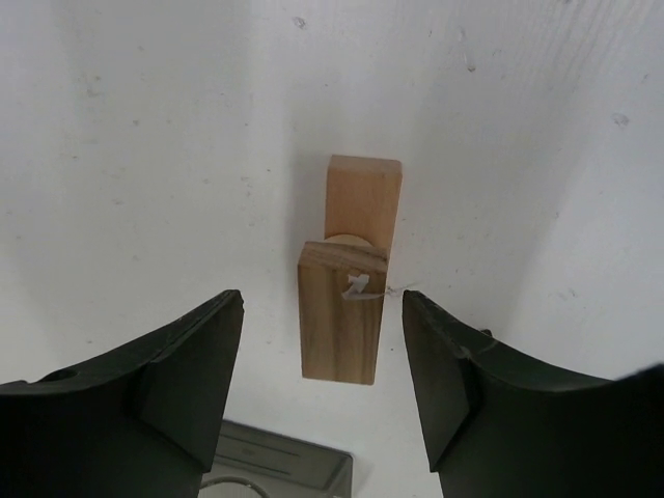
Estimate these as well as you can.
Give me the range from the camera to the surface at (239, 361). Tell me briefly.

Approximately 10.1 inches.

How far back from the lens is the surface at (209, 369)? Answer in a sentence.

I'd estimate 4.5 inches.

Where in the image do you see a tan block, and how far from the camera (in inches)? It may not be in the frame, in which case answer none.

(340, 327), 5.7 inches

